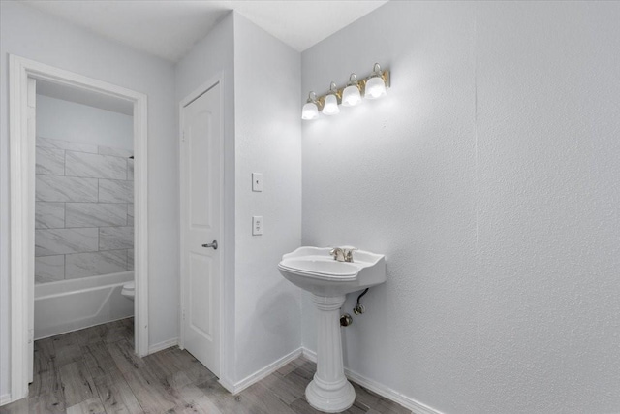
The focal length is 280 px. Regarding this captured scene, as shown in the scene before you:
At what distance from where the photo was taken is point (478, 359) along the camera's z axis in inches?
51.4

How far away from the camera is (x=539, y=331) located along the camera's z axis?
1.16 meters

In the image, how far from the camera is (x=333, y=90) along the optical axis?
1.81 metres

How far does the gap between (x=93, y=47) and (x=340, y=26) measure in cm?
171

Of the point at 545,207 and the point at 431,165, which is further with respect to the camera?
the point at 431,165

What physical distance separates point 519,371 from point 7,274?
2678 mm

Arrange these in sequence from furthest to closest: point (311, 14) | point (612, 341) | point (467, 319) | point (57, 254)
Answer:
point (57, 254) → point (311, 14) → point (467, 319) → point (612, 341)

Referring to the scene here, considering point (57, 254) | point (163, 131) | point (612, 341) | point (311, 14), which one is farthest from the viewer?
point (57, 254)

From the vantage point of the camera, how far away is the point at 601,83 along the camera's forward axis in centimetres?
104

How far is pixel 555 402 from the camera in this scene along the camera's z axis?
1119 millimetres

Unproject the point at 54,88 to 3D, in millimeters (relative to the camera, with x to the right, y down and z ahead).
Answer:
(-2319, -1074, 2520)

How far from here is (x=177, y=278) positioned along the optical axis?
230 cm

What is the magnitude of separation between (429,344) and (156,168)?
2.23 m

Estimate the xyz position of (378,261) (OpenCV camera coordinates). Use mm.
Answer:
(377, 300, 1531)

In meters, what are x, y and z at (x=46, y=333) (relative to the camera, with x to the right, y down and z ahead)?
(-2.29, 1.09, 2.40)

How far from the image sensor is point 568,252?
1.09 metres

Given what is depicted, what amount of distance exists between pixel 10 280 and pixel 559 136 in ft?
9.34

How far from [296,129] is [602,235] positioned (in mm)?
1732

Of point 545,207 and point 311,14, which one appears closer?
point 545,207

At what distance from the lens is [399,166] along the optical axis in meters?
1.58

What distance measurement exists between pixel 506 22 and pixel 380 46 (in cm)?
64

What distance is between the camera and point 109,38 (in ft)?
6.52

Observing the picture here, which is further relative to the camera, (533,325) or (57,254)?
(57,254)
